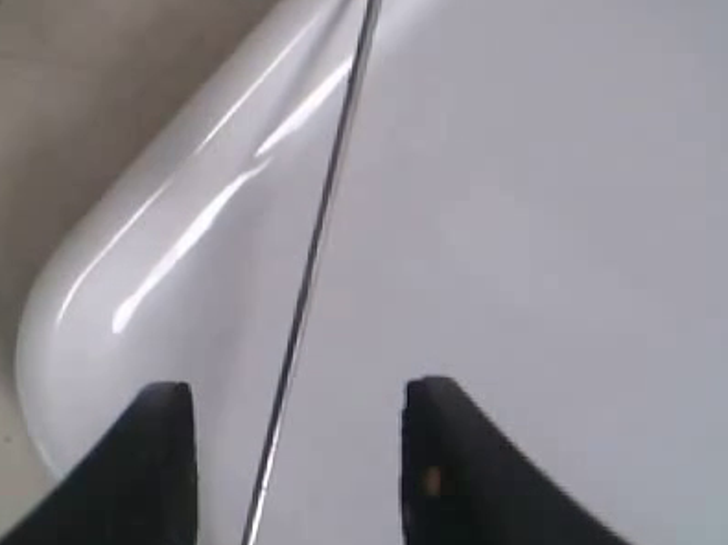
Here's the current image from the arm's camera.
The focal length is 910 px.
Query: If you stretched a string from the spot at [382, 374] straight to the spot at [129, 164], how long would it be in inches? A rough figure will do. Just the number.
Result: 2
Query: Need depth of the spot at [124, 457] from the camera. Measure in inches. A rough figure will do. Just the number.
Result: 4
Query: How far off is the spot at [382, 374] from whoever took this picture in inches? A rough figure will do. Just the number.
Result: 6
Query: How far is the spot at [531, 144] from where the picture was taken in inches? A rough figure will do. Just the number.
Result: 6
